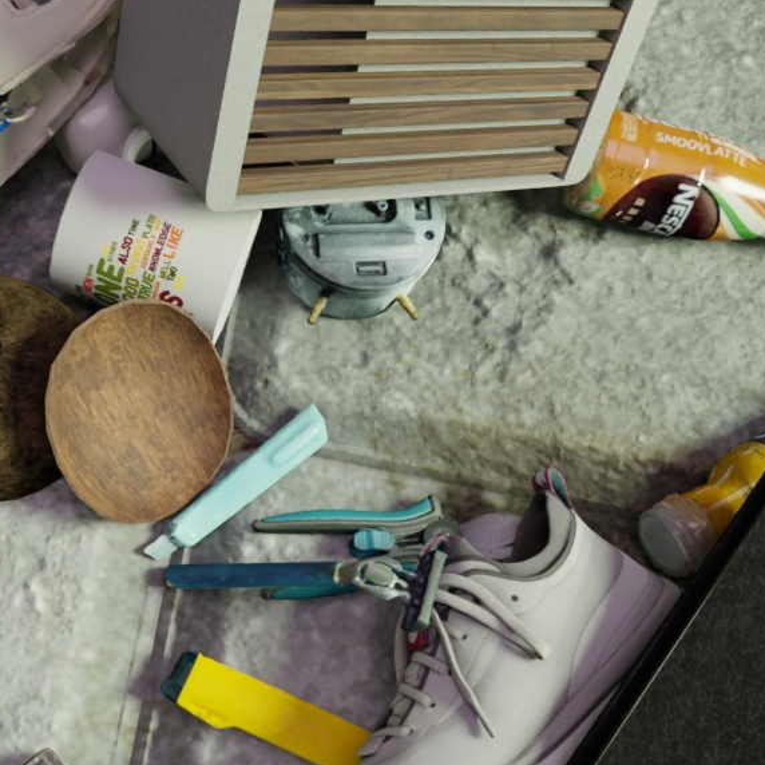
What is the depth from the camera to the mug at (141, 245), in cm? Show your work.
Edges: (61, 213), (241, 281)
Real span across the line of sight ≈ 10.0 cm
Span in the image = √((241 − 61)² + (281 − 213)²) = 192 px
Focal length ≈ 1230 px
Distance = focal length × real span / span in the image = 1230 × 10.0 / 192 = 64.1 cm
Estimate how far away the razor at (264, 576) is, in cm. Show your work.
Edges: (166, 582), (446, 562)
Real span across the line of sight ≈ 13.4 cm
Span in the image = √((446 − 166)² + (582 − 562)²) = 281 px
Distance = focal length × real span / span in the image = 1230 × 13.4 / 281 = 58.7 cm
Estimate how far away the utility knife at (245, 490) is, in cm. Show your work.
Edges: (148, 557), (323, 419)
Real span across the line of sight ≈ 11.6 cm
Span in the image = √((323 − 148)² + (557 − 419)²) = 223 px
Distance = focal length × real span / span in the image = 1230 × 11.6 / 223 = 64.0 cm
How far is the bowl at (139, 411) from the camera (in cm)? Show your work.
Edges: (137, 299), (137, 523)
Real span across the line of sight ≈ 11.3 cm
Span in the image = 523 − 299 = 224 px
Distance = focal length × real span / span in the image = 1230 × 11.3 / 224 = 62.0 cm
